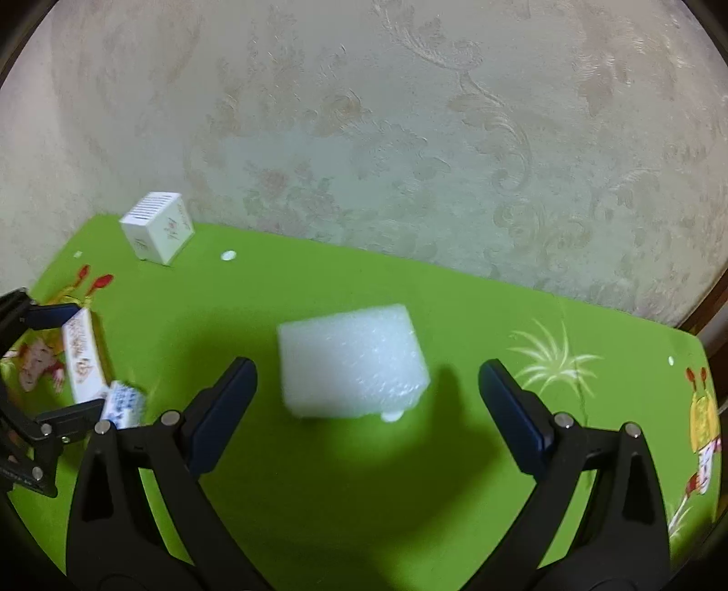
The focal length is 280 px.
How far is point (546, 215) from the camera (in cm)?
14.4
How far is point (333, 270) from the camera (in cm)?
17.2
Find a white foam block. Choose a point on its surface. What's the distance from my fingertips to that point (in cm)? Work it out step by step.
Where the fingertips would meet: pixel (370, 360), depth: about 12.9 cm
White foam block: pixel (353, 362), depth: about 10.5 cm
Forward = object depth - fingertip depth = 10.5 - 12.9 = -2.4 cm
Right of the fingertips: about -0.7 cm
Down from the fingertips: about -0.6 cm
Total distance = sqrt(forward^2 + right^2 + down^2) = sqrt((-2.4)^2 + (-0.7)^2 + (-0.6)^2) = 2.6 cm
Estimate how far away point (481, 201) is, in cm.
15.0
